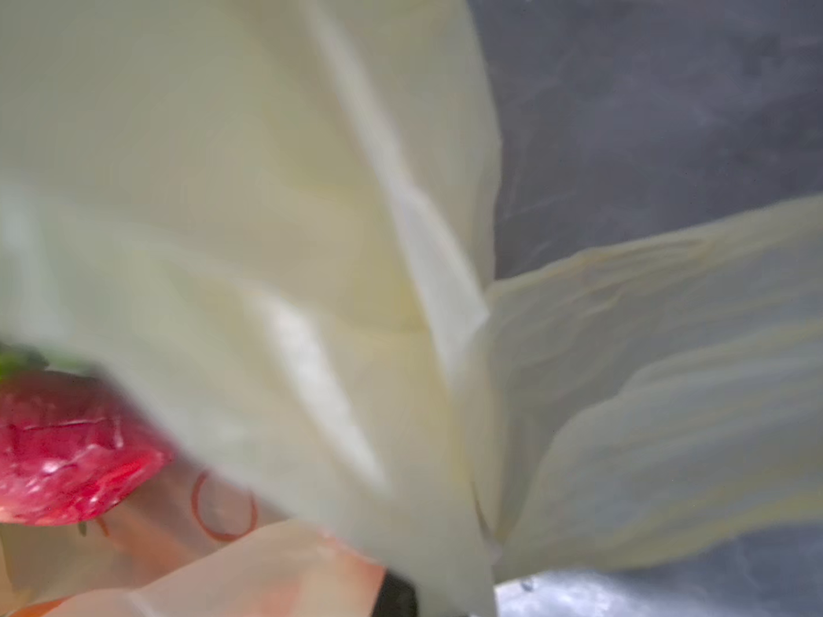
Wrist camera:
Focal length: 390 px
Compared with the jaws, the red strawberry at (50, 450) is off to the left.
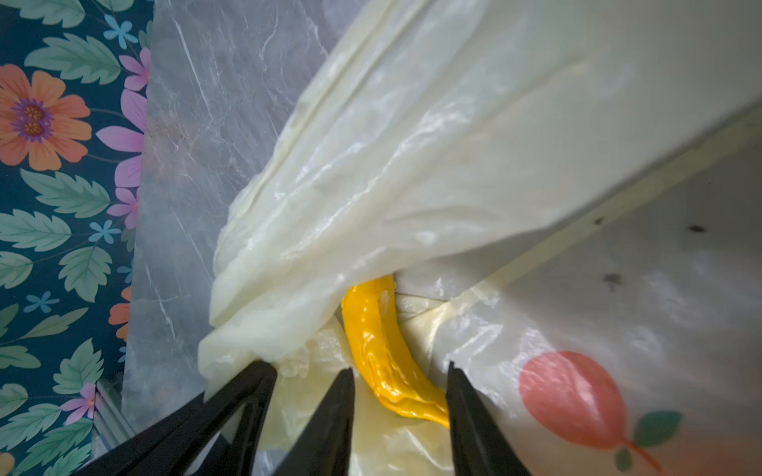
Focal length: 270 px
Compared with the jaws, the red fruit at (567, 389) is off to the right.
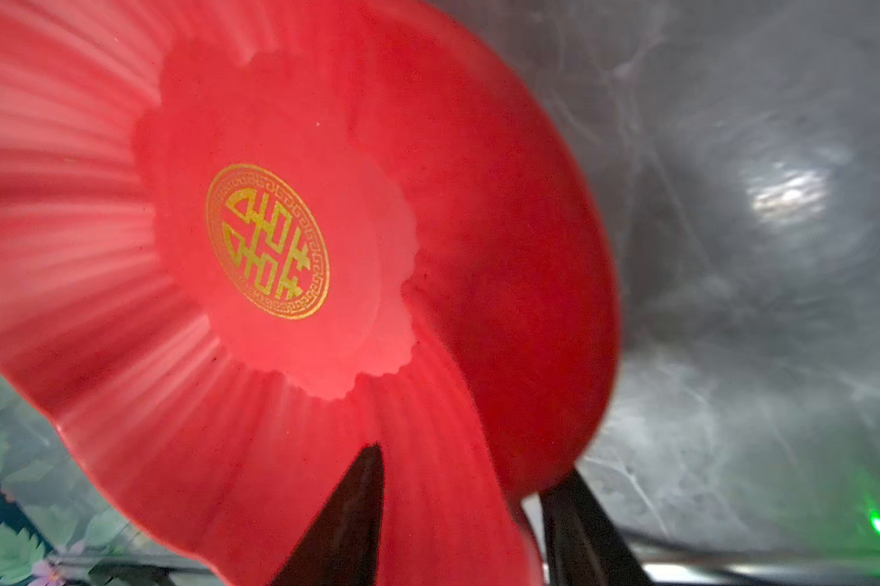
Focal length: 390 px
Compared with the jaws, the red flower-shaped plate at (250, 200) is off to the left.
